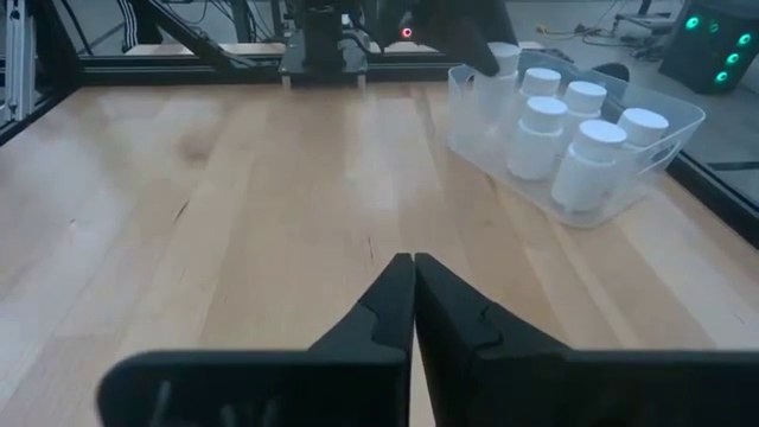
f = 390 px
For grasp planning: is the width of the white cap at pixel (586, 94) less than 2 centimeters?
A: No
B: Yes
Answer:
A
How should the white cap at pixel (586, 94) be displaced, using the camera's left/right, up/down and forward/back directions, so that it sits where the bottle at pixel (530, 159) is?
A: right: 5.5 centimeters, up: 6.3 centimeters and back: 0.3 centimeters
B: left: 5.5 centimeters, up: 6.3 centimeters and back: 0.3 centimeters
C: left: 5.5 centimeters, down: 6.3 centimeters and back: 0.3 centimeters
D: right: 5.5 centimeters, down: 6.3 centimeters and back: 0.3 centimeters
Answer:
C
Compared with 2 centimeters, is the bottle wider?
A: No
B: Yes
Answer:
B
